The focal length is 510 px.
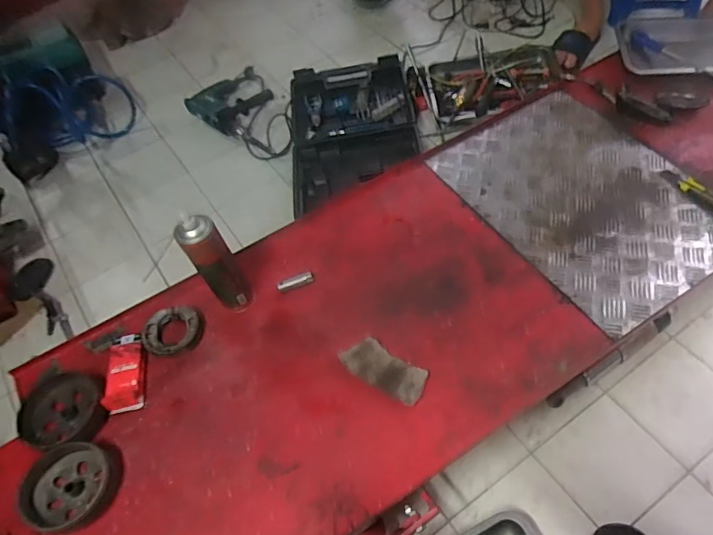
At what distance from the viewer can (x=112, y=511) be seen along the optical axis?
0.790m

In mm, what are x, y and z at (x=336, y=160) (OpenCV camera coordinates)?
(-47, -306, 1556)

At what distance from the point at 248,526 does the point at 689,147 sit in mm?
1143

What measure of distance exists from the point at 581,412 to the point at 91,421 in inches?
35.15

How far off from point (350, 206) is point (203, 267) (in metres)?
0.383

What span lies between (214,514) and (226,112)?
1292 millimetres

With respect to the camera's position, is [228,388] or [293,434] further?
[228,388]

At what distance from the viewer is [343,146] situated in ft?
5.227

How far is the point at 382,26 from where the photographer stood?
201.1 centimetres

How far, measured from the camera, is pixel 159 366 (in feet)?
3.120

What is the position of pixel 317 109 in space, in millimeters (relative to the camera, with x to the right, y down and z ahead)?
(-105, -461, 1608)

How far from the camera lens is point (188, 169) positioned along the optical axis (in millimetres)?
1618

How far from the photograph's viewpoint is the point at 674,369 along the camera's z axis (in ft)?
3.142

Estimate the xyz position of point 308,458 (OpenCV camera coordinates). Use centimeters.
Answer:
(-7.2, 29.9, 77.1)

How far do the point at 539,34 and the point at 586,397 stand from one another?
4.641 ft

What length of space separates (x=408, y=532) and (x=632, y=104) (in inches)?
41.57

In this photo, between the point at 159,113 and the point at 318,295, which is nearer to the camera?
the point at 318,295

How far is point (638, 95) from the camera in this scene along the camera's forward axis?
3.944 feet

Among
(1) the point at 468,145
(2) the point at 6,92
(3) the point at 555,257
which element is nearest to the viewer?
(3) the point at 555,257

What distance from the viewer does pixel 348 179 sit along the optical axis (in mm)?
1489

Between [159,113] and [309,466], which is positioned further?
[159,113]

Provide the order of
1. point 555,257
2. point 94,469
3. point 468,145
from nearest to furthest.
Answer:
point 94,469 → point 555,257 → point 468,145

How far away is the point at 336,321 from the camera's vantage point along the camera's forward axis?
92.3cm
